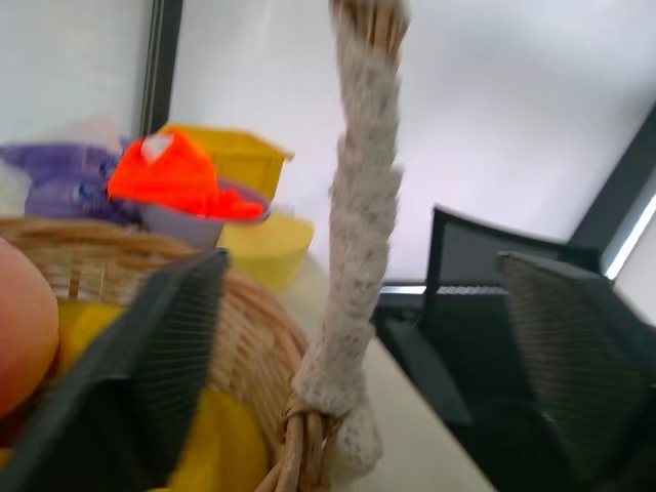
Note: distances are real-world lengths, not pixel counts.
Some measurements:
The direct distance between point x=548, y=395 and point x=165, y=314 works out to 0.076 metres.
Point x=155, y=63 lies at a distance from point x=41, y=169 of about 0.453 metres.
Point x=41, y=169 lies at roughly 0.379 metres from the camera.
